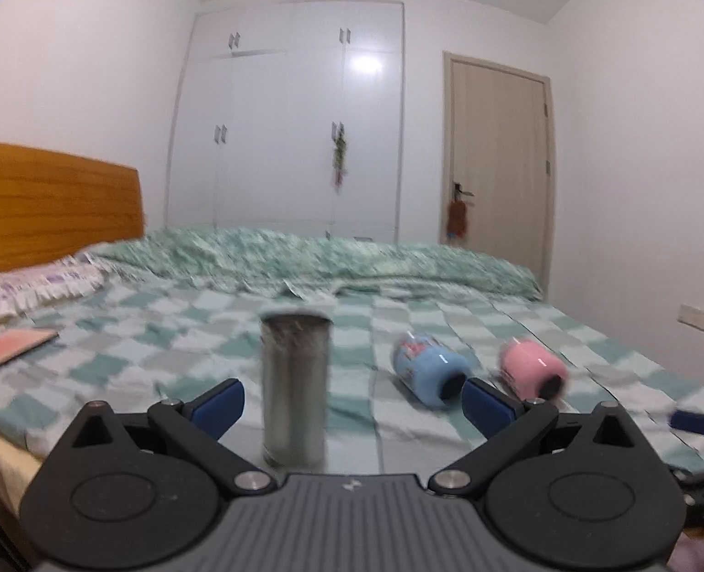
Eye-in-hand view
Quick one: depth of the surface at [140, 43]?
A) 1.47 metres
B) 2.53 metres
A) 1.47 metres
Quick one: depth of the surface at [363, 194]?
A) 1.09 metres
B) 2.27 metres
B) 2.27 metres
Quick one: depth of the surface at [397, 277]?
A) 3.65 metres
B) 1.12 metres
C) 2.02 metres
B) 1.12 metres
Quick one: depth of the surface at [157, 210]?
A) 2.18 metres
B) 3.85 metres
A) 2.18 metres
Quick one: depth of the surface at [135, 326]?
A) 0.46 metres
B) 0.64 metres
B) 0.64 metres
